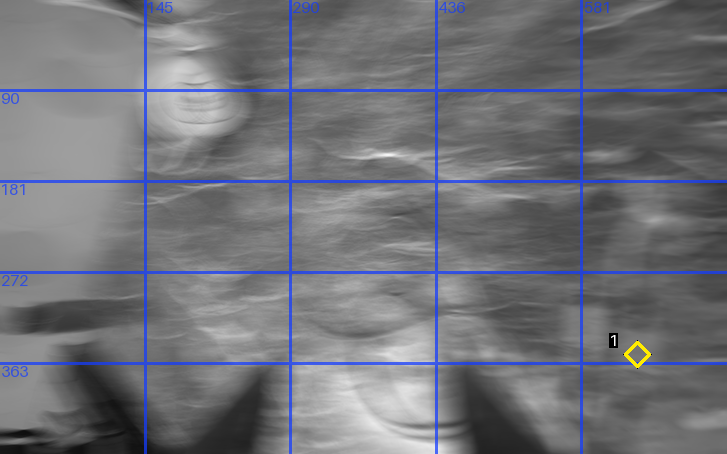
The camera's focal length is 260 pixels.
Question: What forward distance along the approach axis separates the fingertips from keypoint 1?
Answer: about 37mm

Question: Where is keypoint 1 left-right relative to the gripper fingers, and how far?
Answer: right by 160mm

